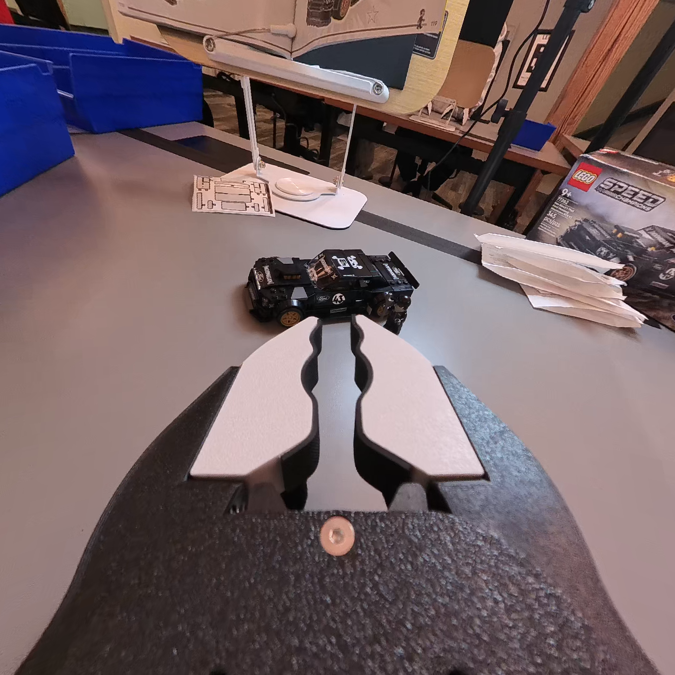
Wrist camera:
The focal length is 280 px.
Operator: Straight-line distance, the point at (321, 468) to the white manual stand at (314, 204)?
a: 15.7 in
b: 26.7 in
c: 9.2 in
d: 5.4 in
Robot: a
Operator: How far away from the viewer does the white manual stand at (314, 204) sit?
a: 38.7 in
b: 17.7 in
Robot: b
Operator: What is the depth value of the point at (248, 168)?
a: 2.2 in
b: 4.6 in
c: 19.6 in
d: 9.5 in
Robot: c
